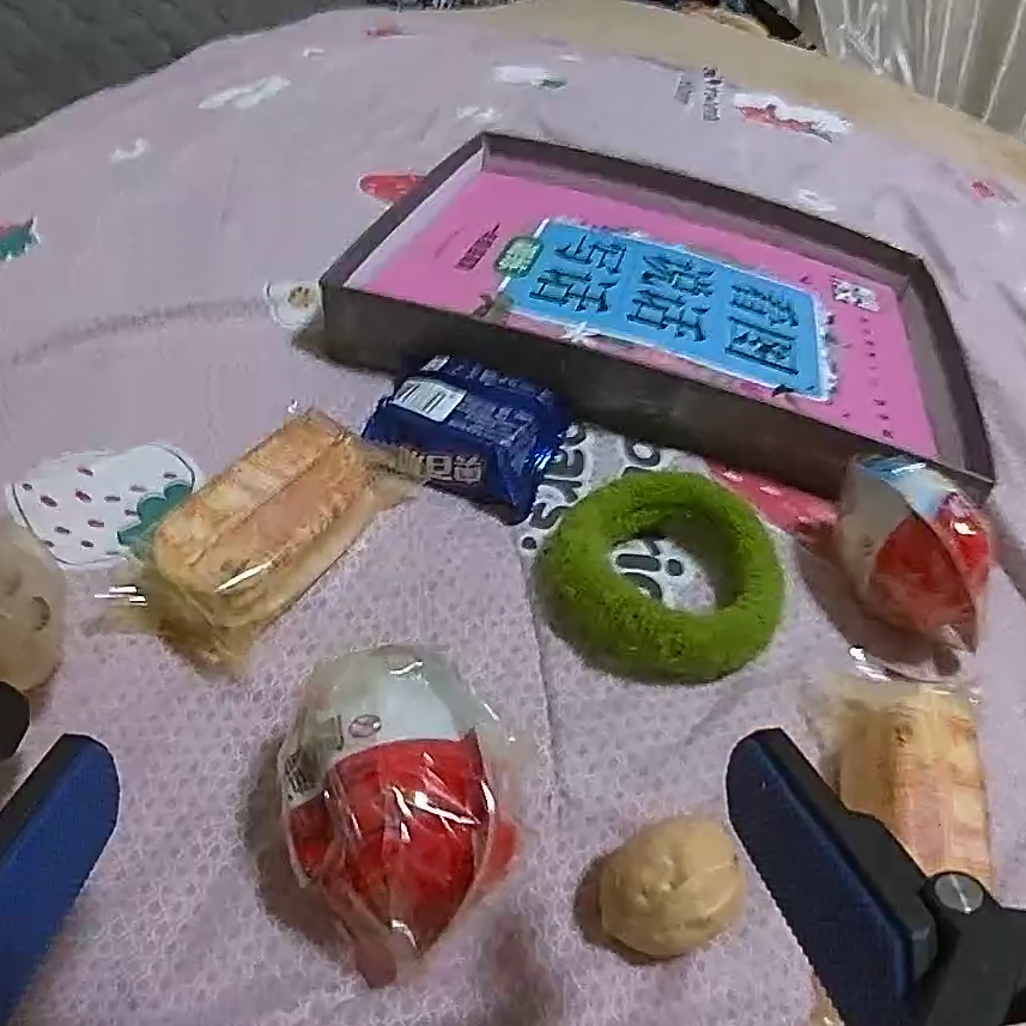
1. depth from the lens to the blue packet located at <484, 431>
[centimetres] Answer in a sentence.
The blue packet located at <484, 431> has a depth from the camera of 25 cm.
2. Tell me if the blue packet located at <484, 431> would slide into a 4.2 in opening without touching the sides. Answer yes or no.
yes
